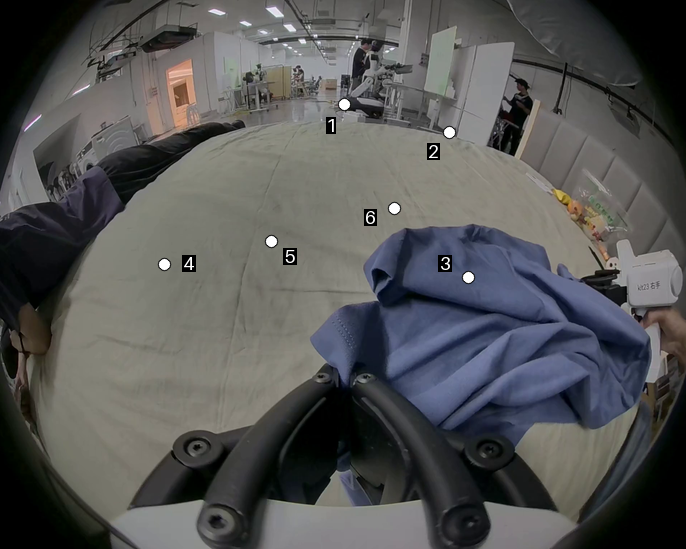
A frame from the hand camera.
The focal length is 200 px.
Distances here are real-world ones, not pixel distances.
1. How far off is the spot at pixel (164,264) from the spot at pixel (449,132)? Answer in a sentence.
The spot at pixel (449,132) and the spot at pixel (164,264) are 157.4 inches apart.
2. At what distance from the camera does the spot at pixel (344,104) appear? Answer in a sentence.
The spot at pixel (344,104) lies at roughly 108.3 inches from the camera.
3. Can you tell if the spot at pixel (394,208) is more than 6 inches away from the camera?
Yes
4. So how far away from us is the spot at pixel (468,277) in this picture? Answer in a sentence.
The spot at pixel (468,277) lies at roughly 6.5 inches from the camera.
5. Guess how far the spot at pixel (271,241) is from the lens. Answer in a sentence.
The spot at pixel (271,241) has a depth from the camera of 8.5 inches.
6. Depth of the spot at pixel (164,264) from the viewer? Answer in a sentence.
The distance between the lens and the spot at pixel (164,264) is 7.4 inches.
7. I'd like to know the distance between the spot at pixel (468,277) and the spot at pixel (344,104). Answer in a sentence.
Taking depth into account, the spot at pixel (468,277) and the spot at pixel (344,104) are 153.8 inches apart.
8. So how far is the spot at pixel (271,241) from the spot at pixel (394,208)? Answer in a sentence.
The estimated distance from the spot at pixel (394,208) to the spot at pixel (271,241) is 6.6 inches.
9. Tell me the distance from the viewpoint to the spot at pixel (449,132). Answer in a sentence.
In this image, the depth of the spot at pixel (449,132) is roughly 104.1 inches.
